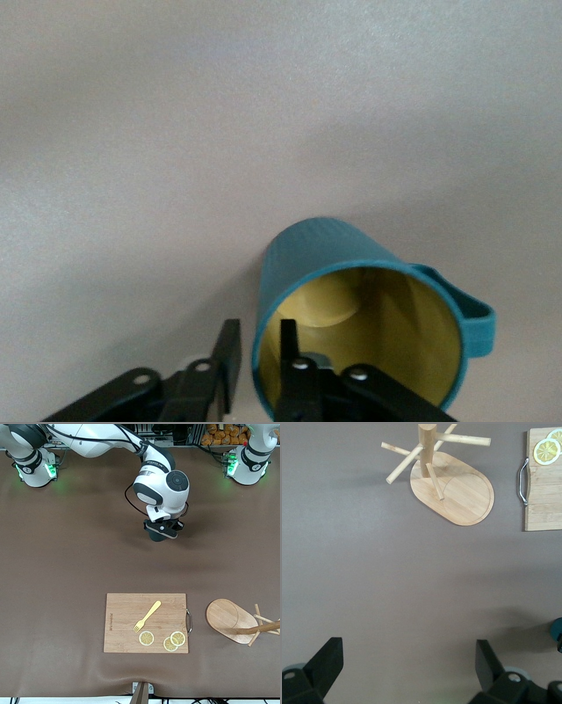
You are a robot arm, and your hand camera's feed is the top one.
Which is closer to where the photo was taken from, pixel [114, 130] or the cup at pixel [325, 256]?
The cup at pixel [325, 256].
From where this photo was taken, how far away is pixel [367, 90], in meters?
~0.204 m.
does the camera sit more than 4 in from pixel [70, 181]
Yes.
